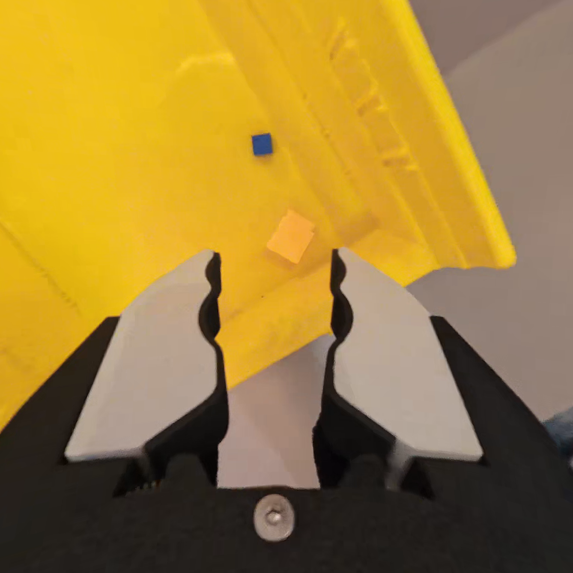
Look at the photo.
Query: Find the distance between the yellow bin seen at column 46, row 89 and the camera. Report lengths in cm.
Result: around 17.6 cm
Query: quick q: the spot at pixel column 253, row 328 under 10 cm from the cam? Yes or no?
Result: no
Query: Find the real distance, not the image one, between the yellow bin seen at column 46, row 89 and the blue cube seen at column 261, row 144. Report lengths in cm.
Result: around 11.7 cm
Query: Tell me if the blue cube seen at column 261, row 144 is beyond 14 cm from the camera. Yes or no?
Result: yes
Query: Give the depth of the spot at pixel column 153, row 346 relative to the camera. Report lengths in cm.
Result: around 8.2 cm
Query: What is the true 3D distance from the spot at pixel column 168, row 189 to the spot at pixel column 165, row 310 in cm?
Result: around 12.5 cm
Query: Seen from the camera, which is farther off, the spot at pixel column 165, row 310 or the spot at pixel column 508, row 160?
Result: the spot at pixel column 508, row 160
